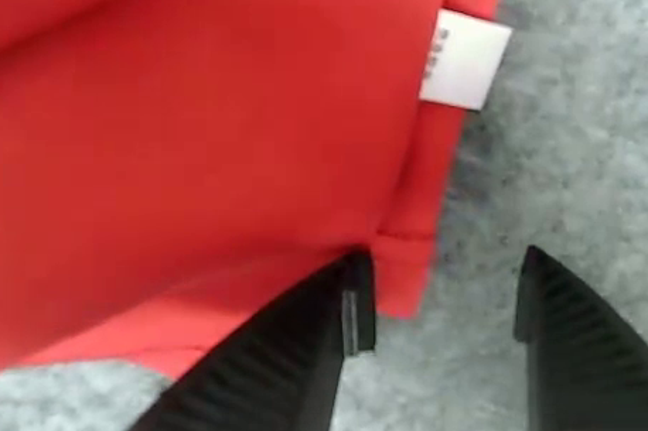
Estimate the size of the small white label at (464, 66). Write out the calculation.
Physical size ≈ 1.6 cm
Edges: (454, 107), (476, 19)
Size in the image = √((476 − 454)² + (107 − 19)²) = 91 px
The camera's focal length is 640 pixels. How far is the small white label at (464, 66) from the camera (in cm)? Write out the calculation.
Distance = focal length × physical size / size in the image = 640 × 1.6 / 91 = 11.3 cm
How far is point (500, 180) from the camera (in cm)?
12.2
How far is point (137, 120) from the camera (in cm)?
10.2
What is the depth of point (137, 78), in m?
0.100
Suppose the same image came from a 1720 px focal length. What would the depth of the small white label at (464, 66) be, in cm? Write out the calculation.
Distance = focal length × physical size / size in the image = 1720 × 1.6 / 91 = 30.2 cm
